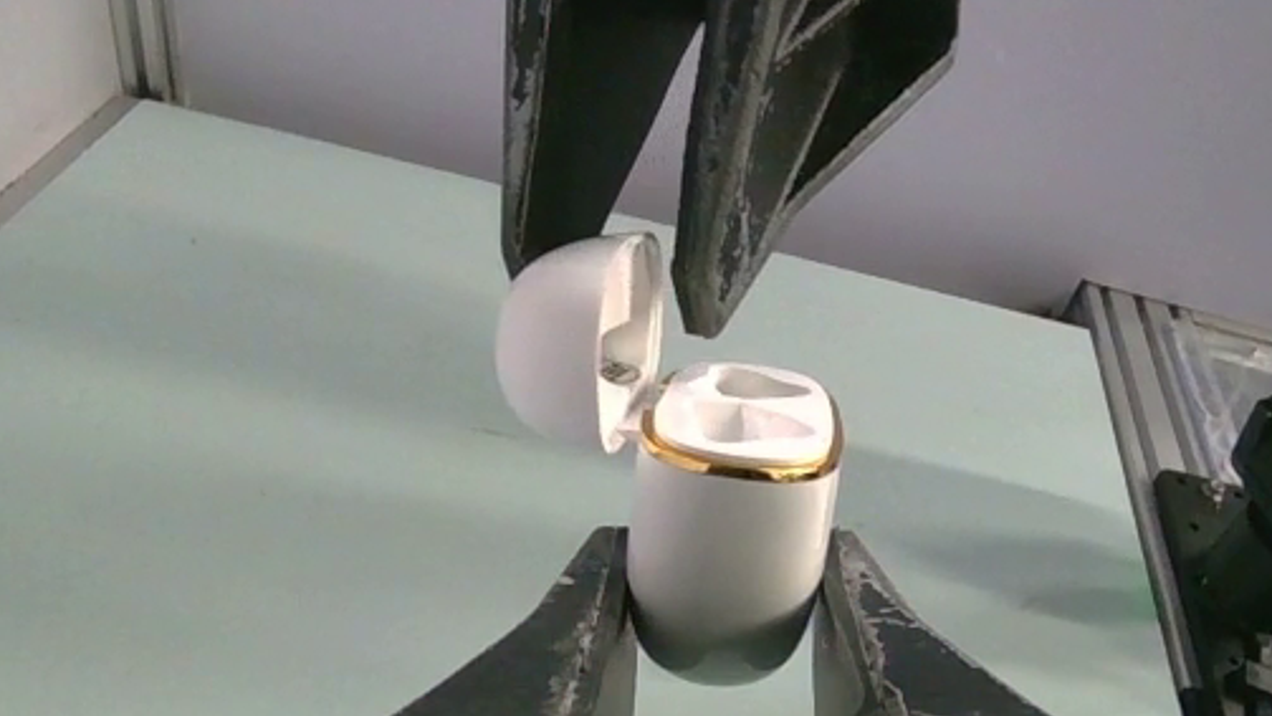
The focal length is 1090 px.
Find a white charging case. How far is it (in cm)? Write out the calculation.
Position in the image: (734, 426)
Opposite edges: (582, 240), (800, 637)
Apparent span = sqrt((800 - 582)^2 + (637 - 240)^2) = 453 px
Actual span ≈ 5.3 cm
Distance from the camera = focal length * actual span / apparent span = 1090 * 5.3 / 453 = 12.8 cm
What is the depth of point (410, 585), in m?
0.519
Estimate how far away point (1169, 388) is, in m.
0.788
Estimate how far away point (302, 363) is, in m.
0.610
